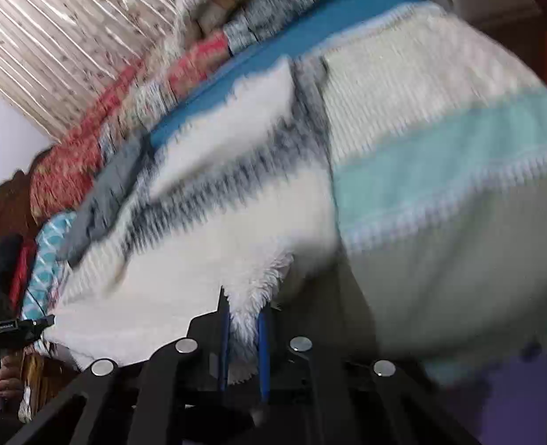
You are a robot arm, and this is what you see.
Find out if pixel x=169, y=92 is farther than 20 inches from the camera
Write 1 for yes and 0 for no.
1
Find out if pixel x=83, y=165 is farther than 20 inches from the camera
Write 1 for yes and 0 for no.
1
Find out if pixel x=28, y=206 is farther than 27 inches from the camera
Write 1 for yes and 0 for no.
1
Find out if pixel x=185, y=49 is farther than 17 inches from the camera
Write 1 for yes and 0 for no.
1
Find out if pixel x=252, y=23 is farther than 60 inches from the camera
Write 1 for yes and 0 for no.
0
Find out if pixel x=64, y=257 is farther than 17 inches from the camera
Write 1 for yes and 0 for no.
1
